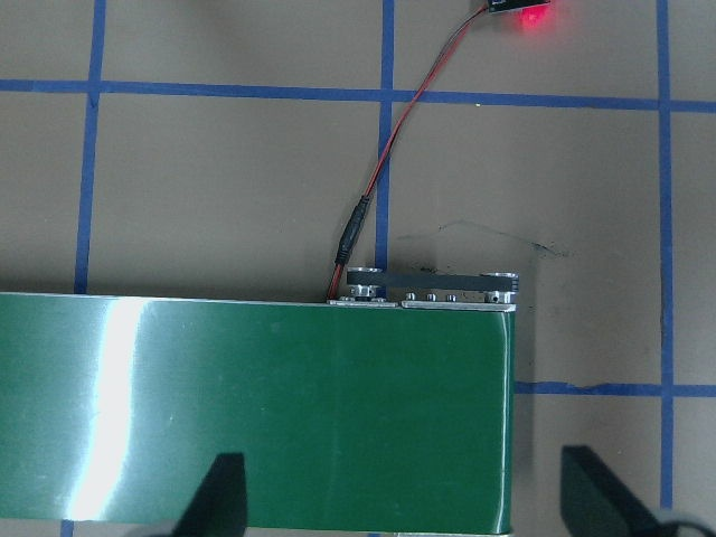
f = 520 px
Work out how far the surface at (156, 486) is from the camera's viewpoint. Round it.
36 cm

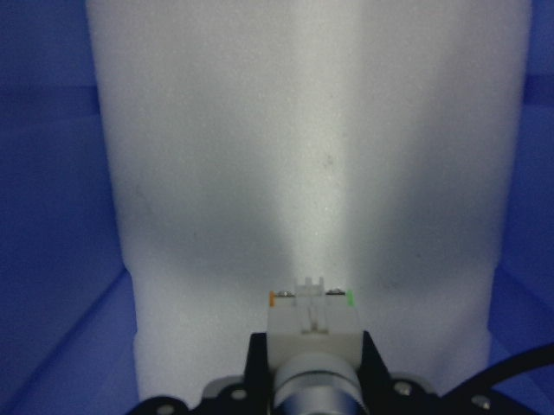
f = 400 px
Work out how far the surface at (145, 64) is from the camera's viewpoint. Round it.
18 cm

